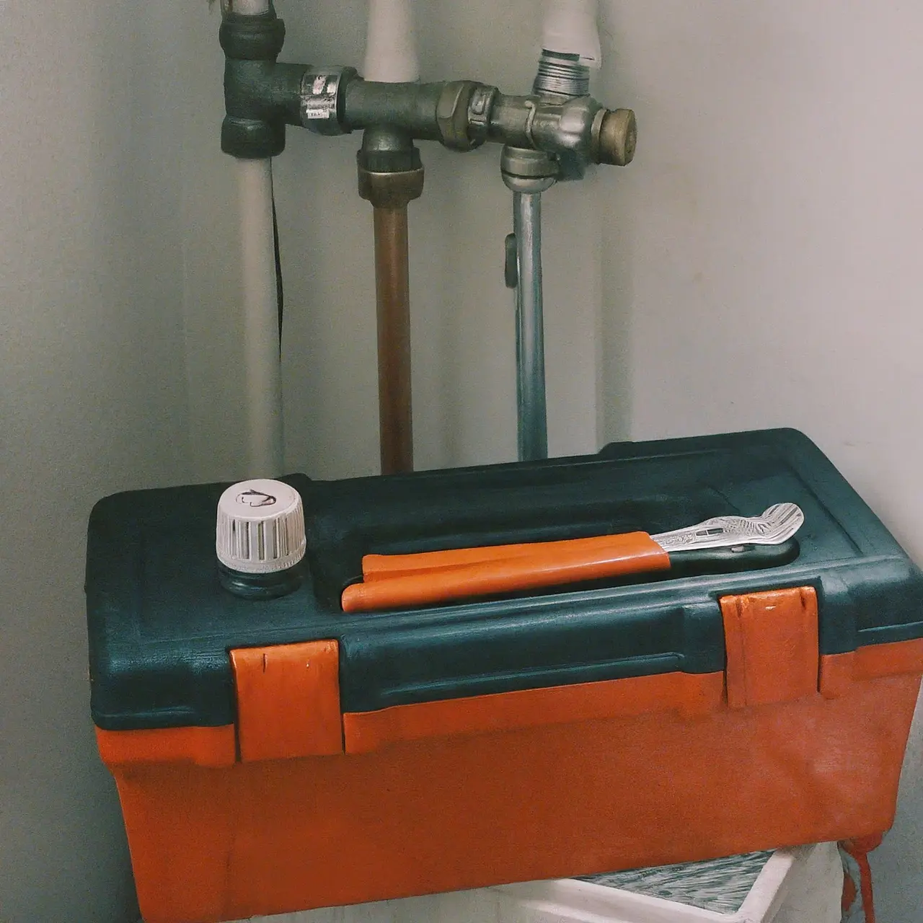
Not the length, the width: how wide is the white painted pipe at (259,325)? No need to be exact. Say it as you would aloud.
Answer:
twenty millimetres
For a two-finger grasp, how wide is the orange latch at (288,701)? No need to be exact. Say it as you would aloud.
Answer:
forty-six millimetres
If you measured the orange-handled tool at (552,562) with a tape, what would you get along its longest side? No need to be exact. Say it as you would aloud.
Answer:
two hundred twenty-three millimetres
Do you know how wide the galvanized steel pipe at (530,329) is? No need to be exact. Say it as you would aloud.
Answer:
fifteen millimetres
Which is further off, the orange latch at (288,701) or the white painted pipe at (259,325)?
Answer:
the white painted pipe
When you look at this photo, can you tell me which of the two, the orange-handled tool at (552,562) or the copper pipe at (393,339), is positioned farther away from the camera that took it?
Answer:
the copper pipe
